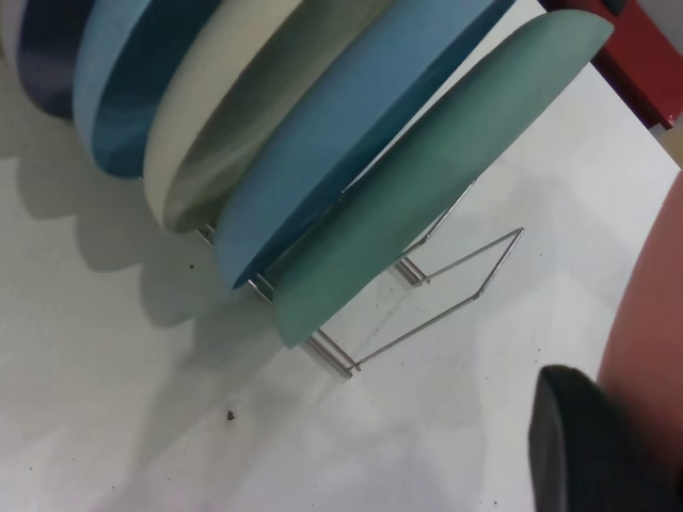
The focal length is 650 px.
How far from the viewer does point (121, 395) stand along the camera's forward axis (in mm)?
289

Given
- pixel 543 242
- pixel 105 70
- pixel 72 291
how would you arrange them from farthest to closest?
pixel 543 242
pixel 72 291
pixel 105 70

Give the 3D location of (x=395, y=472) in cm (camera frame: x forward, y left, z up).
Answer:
(34.4, -2.5, -11.0)

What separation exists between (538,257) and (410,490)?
197 millimetres

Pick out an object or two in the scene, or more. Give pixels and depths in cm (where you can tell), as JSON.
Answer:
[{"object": "blue plate", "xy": [352, 128], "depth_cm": 20.6}, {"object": "cream plate", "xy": [247, 96]}]

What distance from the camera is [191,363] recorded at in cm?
31.0

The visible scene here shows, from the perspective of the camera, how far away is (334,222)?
24.4 cm

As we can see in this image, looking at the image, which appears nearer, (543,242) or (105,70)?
(105,70)

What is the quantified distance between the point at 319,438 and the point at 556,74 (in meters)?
0.204

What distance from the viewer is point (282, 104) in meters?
0.333

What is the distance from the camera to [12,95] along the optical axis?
0.311 metres

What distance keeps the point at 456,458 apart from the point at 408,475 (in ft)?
0.113

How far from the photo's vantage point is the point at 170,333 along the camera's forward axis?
0.309 m

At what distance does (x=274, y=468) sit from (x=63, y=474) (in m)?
0.093

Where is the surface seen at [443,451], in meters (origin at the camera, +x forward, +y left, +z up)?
(0.364, -0.053, -0.105)

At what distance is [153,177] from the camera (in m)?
0.240

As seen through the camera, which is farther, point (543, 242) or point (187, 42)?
point (543, 242)

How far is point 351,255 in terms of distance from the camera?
9.18 inches
